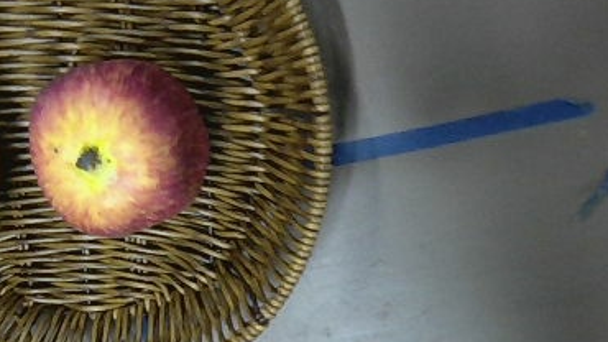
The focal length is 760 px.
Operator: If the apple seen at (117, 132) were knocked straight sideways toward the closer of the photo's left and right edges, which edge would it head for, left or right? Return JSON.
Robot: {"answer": "left"}
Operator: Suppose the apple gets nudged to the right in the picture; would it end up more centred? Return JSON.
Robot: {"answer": "yes"}
